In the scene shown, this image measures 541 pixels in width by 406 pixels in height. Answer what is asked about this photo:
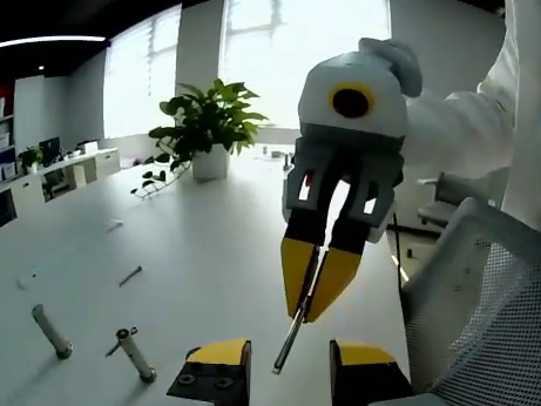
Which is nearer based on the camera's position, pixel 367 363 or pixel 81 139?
pixel 367 363

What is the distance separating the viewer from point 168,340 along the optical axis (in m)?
0.220

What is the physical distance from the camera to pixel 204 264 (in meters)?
0.367

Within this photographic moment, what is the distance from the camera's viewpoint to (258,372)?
0.191 meters

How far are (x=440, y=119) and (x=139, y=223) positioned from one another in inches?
22.77

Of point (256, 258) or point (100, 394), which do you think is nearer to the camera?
point (100, 394)

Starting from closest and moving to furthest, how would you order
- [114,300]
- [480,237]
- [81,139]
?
[480,237]
[114,300]
[81,139]

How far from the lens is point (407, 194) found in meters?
2.177

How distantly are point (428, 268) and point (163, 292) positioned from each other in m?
0.352

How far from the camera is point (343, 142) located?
0.173 m

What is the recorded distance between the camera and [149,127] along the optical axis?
10.469 ft

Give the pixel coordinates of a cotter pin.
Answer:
[291,336]

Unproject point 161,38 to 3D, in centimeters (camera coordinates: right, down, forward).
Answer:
(-156.0, -238.6, 273.3)

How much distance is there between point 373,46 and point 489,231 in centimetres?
22.3

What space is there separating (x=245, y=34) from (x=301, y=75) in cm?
84.2

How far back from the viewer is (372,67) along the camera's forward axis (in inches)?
5.03

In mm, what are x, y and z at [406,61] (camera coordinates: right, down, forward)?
(88, -99, 130)

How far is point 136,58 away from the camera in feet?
9.707
